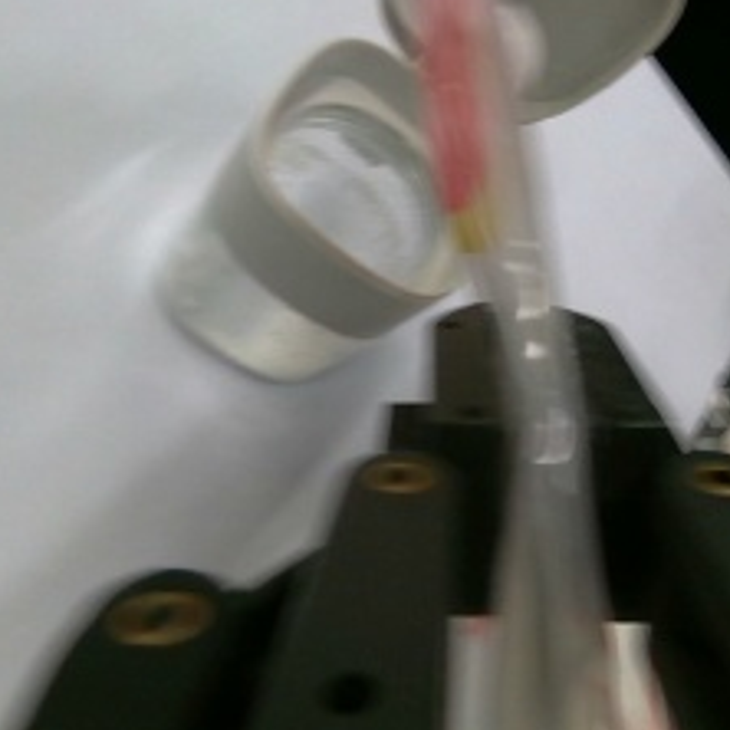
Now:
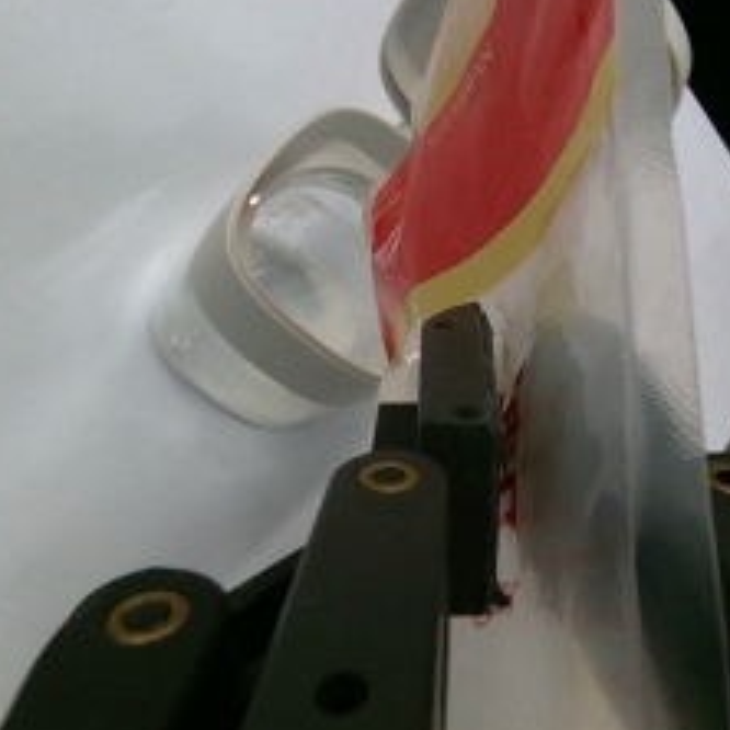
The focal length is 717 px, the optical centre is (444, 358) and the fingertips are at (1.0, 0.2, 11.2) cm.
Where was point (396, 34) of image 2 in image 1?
out of view
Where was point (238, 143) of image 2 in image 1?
[227, 107]
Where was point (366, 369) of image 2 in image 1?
[406, 288]
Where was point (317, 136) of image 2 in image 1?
[322, 72]
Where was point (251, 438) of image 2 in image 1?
[271, 396]
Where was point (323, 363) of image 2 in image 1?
[359, 285]
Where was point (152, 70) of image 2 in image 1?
[136, 37]
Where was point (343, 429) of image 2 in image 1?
[375, 366]
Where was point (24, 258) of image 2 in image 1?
[25, 223]
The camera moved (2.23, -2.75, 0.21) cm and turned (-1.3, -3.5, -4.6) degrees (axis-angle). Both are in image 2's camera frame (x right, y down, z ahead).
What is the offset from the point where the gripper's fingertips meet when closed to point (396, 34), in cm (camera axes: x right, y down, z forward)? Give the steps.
Same point in image 1: out of view, so can't triangulate
Estimated depth ≈ 20.1 cm
Right of the camera = (x − centre x) × depth ÷ focal length = (396 − 444) × 20.1 ÷ 717 = -1.3 cm
Down from the camera = (y − centre y) × depth ÷ focal length = (34 − 358) × 20.1 ÷ 717 = -9.1 cm
Offset = (right, down, depth) − fingertips = (-1.3, -9.1, 20.1) − (1.0, 0.2, 11.2) = (-2.3, -9.3, 8.9) cm
Would closing now pinch that exact spot? no
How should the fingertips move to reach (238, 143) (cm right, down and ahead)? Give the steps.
Same point in image 1: (227, 107)
Lens distortion: small
With the camera's turn undone = (227, 107) rotated by (1.3, 3.5, 4.6) degrees = (294, 78)
Disparity in y = 78 − 143 = -65 px
Pixels from centre = 78 − 358 = -280 px
Depth = (focal length × move down − pixels from centre × move ahead) ÷ disparity = (717 × (-2.75) − (-280) × 0.21) ÷ (-65) = (-1971.75 − (-58.8)) ÷ (-65) = -1912.95 ÷ (-65) = 29.4 cm
Right of the camera = (x − centre x) × depth ÷ focal length = (238 − 444) × 29.4 ÷ 717 = -8.4 cm
Down from the camera = (y − centre y) × depth ÷ focal length = (143 − 358) × 29.4 ÷ 717 = -8.8 cm
Offset = (right, down, depth) − fingertips = (-8.4, -8.8, 29.4) − (1.0, 0.2, 11.2) = (-9.4, -9.0, 18.2) cm
Would closing now pinch that exact spot? no
